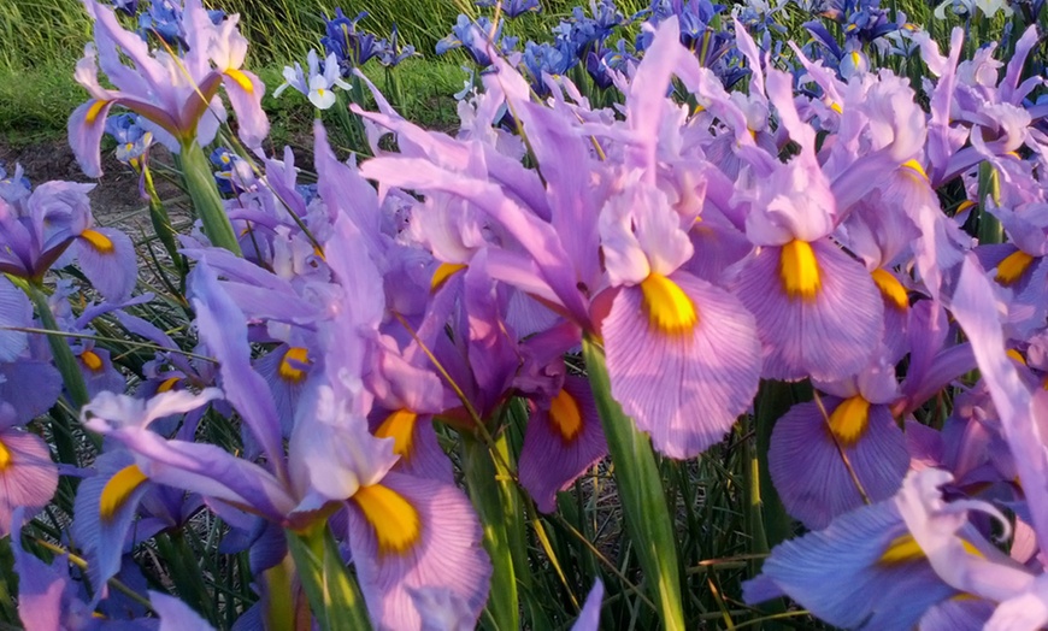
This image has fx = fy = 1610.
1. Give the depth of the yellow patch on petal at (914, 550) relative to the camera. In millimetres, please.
Estimated at 409 millimetres.
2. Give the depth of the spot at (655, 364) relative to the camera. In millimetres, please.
Estimated at 441 millimetres.
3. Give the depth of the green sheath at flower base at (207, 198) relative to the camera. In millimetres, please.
Estimated at 681 millimetres.
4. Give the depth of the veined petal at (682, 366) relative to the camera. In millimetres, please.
Estimated at 441 millimetres.
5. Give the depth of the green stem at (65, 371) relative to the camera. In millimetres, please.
Estimated at 641 millimetres.
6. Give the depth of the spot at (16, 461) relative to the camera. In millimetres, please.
Estimated at 576 millimetres.
